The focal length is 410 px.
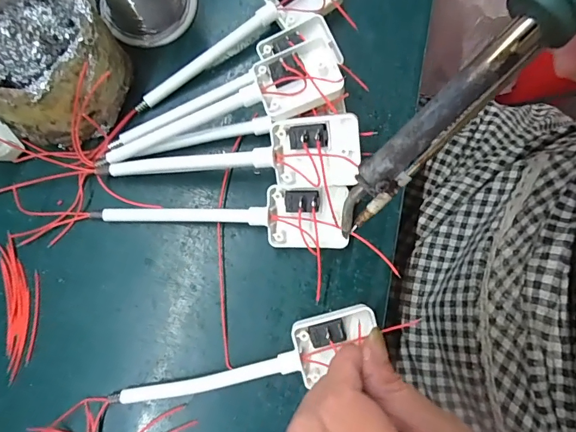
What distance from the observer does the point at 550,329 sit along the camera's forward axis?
255 mm

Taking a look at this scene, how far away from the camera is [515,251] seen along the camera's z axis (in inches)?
11.03

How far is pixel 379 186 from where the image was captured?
0.555ft

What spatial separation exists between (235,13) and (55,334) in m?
0.24

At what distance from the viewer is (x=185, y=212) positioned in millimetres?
252

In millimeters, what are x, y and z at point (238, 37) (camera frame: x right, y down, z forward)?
(-33, -118, 272)

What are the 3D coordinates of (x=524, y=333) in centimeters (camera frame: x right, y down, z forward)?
(14.8, 7.4, 25.9)

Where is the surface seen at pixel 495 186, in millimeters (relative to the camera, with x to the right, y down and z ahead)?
(169, -24, 335)

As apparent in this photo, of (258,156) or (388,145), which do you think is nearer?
(388,145)

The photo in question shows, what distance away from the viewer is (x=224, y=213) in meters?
0.25

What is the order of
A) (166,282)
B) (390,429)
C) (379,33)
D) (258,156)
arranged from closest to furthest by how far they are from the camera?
1. (390,429)
2. (258,156)
3. (166,282)
4. (379,33)

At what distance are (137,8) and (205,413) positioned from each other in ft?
0.83

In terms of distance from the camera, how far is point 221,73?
28.3 centimetres

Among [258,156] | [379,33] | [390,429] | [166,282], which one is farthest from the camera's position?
[379,33]

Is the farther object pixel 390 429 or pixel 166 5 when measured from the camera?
pixel 166 5

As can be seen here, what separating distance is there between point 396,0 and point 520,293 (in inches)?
8.36

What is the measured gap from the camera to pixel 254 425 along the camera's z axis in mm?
237

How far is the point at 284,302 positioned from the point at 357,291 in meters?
0.04

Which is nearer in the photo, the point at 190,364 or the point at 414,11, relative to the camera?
the point at 190,364

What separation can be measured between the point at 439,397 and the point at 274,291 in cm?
16.2

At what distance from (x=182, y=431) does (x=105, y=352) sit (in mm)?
66

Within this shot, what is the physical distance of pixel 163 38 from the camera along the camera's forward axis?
28.3 cm

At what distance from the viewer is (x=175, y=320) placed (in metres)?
0.25
